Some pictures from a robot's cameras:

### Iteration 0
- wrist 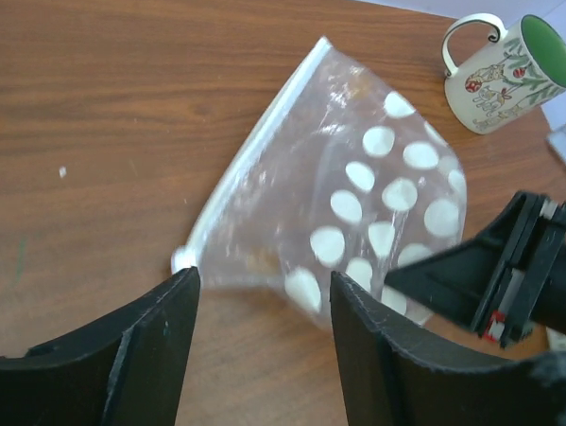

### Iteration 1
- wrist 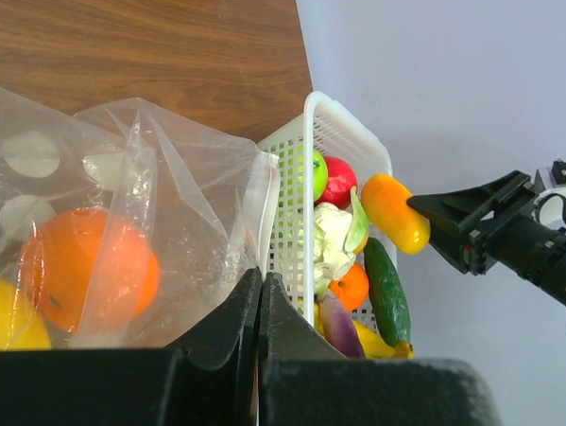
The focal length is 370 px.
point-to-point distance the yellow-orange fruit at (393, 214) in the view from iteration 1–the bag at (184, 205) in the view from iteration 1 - 27.2 cm
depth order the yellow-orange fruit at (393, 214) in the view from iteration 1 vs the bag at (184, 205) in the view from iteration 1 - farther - The yellow-orange fruit
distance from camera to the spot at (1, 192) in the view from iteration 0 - 24.1 cm
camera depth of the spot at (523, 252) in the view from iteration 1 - 36.6 cm
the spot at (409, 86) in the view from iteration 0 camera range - 47.1 cm
